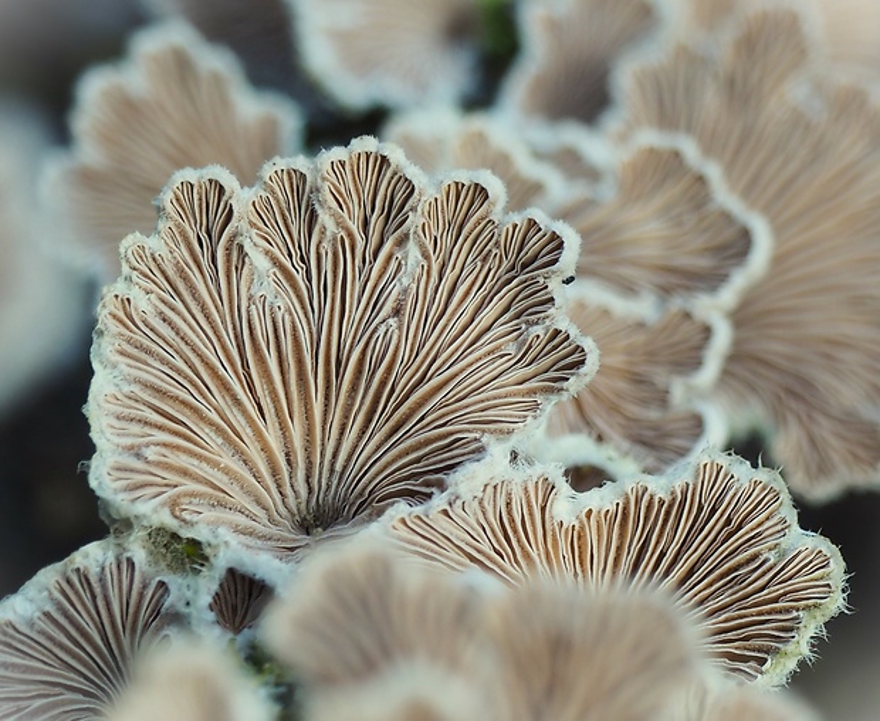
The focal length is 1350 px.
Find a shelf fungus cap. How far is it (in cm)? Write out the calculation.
Location: (322, 347)
Opposite edges: (92, 427), (574, 257)
Span in the image = sqrt((574 - 92)**2 + (427 - 257)**2) = 511 px
Real span ~ 2.4 cm
Depth = focal length * real span / span in the image = 1350 * 2.4 / 511 = 6.3 cm
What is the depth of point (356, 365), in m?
0.064
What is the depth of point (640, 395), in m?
0.081
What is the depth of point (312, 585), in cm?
5.3
